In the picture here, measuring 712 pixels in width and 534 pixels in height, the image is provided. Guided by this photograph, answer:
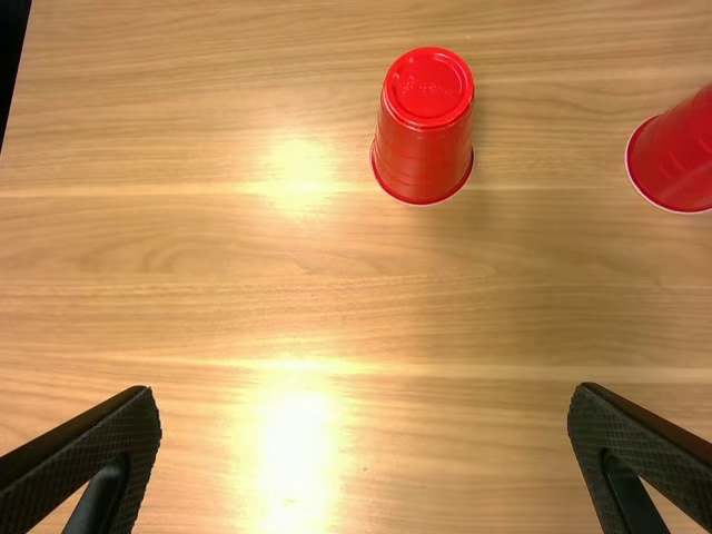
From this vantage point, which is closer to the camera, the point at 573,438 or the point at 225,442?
the point at 573,438

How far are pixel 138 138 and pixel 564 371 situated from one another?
0.453 m

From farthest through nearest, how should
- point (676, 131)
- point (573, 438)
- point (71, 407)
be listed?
point (71, 407) → point (676, 131) → point (573, 438)

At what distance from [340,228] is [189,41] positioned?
0.260 m

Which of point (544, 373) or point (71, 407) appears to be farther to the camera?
point (71, 407)

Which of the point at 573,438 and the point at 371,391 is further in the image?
the point at 371,391

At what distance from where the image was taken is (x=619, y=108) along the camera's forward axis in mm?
398

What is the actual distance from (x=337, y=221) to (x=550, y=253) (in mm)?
190

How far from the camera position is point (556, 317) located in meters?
0.369

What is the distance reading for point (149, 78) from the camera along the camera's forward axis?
1.458ft

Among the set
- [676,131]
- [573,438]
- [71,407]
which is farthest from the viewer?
[71,407]

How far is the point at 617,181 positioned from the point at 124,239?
46.0 cm

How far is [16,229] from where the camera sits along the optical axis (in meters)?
0.426

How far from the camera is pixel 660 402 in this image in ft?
1.147

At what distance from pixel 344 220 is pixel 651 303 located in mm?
273

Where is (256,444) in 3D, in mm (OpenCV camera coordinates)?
(-88, 153, 370)

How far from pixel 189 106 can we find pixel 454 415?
38.6 centimetres

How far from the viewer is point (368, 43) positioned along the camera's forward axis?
0.431m

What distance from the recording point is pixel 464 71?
29.4 cm

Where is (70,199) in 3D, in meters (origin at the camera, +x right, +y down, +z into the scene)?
(-0.287, -0.065, 0.427)

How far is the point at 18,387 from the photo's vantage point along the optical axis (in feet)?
1.300

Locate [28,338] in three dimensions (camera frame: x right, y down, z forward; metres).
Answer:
(-0.311, 0.069, 0.404)

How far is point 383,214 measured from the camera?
1.305 feet
